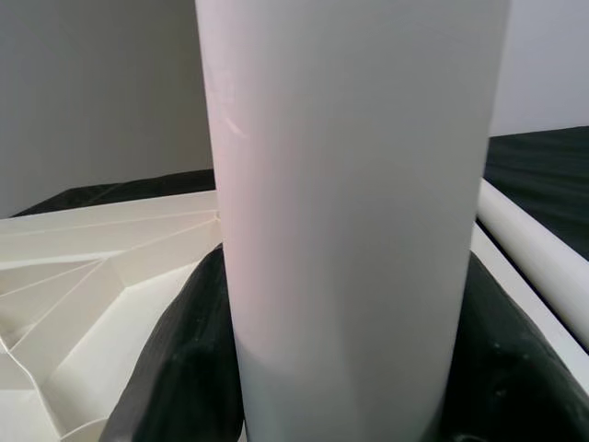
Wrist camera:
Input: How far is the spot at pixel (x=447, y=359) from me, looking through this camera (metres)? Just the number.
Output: 0.060
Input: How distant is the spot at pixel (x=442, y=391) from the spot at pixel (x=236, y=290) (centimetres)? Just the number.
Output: 3.8
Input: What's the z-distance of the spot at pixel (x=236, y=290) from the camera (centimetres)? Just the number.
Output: 6.0
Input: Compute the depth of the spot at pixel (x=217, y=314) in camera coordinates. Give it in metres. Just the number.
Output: 0.061
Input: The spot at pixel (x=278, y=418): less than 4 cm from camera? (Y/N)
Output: N
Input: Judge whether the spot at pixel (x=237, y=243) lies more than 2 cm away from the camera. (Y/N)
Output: Y
